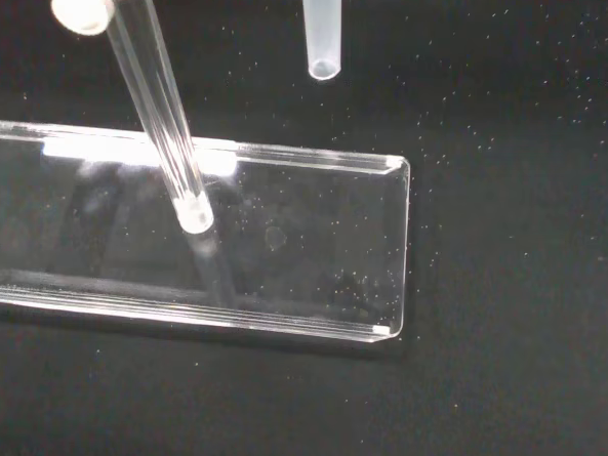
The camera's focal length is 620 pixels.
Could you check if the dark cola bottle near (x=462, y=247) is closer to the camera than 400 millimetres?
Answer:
Can't see any dark cola bottle.
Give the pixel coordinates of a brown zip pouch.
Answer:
Not in this picture.
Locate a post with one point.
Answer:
(x=165, y=122)
